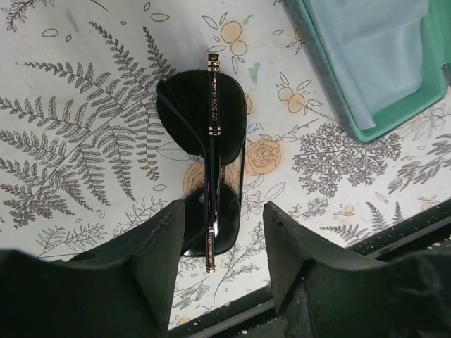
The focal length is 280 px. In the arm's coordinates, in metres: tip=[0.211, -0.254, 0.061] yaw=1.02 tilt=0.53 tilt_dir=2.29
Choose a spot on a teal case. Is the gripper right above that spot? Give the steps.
Teal case: at (435, 24)
Going straight down, the gripper lands at: (216, 186)
Error right in the picture ≈ 0.127 m
Error up in the picture ≈ 0.095 m
Picture right, in the arm's axes = (cos(yaw), sin(yaw)) = (cos(1.02), sin(1.02)) = (0.523, 0.852)
Picture up, in the arm's axes = (-sin(yaw), cos(yaw)) = (-0.852, 0.523)
Move = error right × picture right + error up × picture up = 0.127 × (0.523, 0.852) + 0.095 × (-0.852, 0.523) = (-0.015, 0.158) m
New position = tip + move = (0.211, -0.254) + (-0.015, 0.158) = (0.196, -0.096) m
Length of the move = √((-0.015)² + 0.158²) = 0.159 m
Lined up (within 0.02 m)? 0.159 ≥ 0.02, so no
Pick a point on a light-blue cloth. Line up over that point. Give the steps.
Light-blue cloth: at (370, 38)
Going straight down, the gripper lands at: (216, 186)
Error right in the picture ≈ 0.095 m
Error up in the picture ≈ 0.089 m
Picture right, in the arm's axes = (cos(yaw), sin(yaw)) = (cos(1.02), sin(1.02)) = (0.523, 0.852)
Picture up, in the arm's axes = (-sin(yaw), cos(yaw)) = (-0.852, 0.523)
Move = error right × picture right + error up × picture up = 0.095 × (0.523, 0.852) + 0.089 × (-0.852, 0.523) = (-0.026, 0.127) m
New position = tip + move = (0.211, -0.254) + (-0.026, 0.127) = (0.185, -0.127) m
Length of the move = √((-0.026)² + 0.127²) = 0.130 m
Lined up already (within 0.02 m)? 0.130 ≥ 0.02, so no
